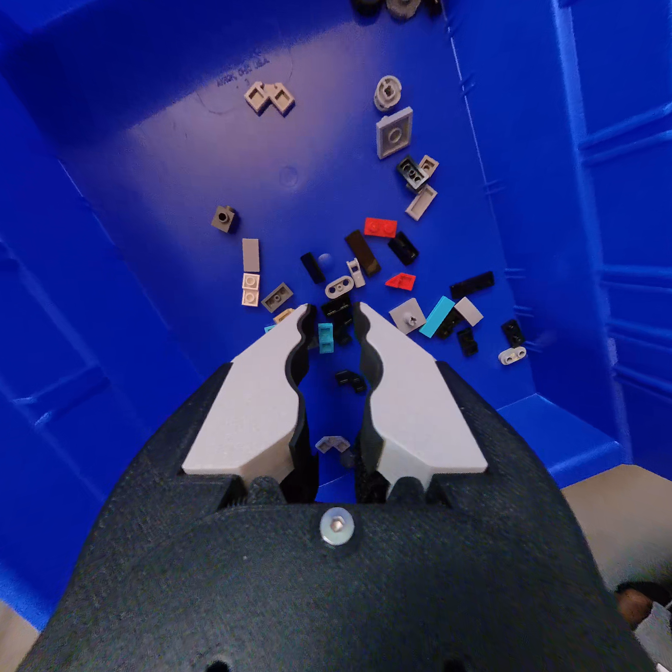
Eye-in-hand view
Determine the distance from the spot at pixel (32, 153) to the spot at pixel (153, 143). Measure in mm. 45 millimeters
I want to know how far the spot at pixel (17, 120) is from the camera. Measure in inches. 4.5 inches
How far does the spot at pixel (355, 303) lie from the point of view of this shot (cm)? 14.1 centimeters
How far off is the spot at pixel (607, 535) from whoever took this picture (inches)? 9.3 inches
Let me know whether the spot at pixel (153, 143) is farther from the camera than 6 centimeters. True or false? true
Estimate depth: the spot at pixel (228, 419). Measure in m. 0.075 meters
